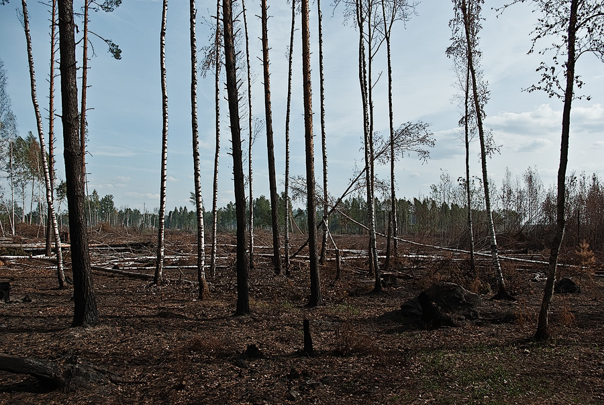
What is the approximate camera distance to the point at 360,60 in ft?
42.4

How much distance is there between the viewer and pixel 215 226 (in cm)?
1337

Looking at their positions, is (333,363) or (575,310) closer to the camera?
(333,363)

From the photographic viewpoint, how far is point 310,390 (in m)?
4.71

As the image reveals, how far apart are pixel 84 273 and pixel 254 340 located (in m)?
3.49

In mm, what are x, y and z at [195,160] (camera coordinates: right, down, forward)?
(-3154, -1253, 10578)

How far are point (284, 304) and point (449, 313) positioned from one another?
176 inches

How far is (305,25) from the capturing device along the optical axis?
10.3 metres

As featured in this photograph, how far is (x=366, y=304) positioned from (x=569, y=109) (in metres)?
6.75

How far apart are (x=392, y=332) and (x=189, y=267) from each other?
10.1 metres

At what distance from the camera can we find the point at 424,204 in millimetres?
35250

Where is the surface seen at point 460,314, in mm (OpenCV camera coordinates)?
(3568, 2530, 8055)

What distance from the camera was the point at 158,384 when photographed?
4.84 m

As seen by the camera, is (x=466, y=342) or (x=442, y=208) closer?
(x=466, y=342)

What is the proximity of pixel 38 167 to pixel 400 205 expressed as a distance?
4738 centimetres

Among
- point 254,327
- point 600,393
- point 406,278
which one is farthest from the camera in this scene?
point 406,278

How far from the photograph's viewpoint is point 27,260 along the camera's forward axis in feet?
53.2

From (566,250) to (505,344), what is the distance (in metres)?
17.1

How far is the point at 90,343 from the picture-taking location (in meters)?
6.12

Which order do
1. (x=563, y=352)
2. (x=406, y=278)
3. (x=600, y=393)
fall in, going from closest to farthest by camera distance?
1. (x=600, y=393)
2. (x=563, y=352)
3. (x=406, y=278)

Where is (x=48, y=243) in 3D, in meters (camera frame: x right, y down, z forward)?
(-10.94, 1.77, 15.41)

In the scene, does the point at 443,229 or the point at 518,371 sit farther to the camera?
the point at 443,229

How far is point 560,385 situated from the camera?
4.72 meters
